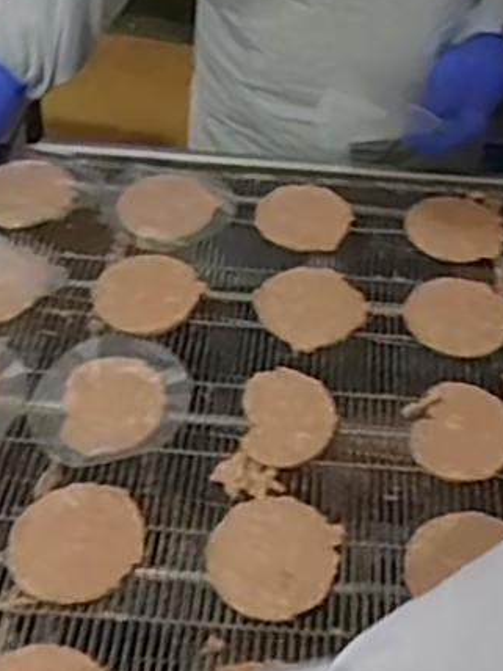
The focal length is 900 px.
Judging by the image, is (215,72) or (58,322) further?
(215,72)

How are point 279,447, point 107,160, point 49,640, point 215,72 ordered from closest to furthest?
point 49,640
point 279,447
point 107,160
point 215,72

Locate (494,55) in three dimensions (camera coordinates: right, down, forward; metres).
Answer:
(0.237, -0.273, 0.860)

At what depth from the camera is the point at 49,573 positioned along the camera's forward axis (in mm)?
609

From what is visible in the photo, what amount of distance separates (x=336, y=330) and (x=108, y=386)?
189 mm

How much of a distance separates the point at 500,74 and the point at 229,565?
0.542 m

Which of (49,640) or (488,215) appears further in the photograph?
(488,215)

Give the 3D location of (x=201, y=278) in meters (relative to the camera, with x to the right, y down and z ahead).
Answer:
(-0.043, -0.050, 0.793)

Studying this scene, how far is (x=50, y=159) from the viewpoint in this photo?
0.900 m

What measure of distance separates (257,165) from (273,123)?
116 millimetres

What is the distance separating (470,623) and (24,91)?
71.2cm

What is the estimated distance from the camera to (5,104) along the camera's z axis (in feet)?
2.856

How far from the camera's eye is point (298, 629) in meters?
0.582

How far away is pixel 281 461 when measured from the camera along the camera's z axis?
0.665 meters

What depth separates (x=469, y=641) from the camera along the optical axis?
0.366 metres

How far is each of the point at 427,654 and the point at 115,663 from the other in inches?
10.61

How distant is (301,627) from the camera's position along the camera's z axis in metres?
0.582

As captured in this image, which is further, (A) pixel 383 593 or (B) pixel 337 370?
(B) pixel 337 370

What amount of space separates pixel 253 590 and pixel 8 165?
0.498m

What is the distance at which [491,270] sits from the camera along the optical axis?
0.792 meters

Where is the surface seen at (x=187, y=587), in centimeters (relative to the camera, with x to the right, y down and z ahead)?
(-4.2, 16.7, 60.9)

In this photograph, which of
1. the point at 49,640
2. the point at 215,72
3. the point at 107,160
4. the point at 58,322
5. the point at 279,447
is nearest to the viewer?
the point at 49,640

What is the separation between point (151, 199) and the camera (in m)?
0.844
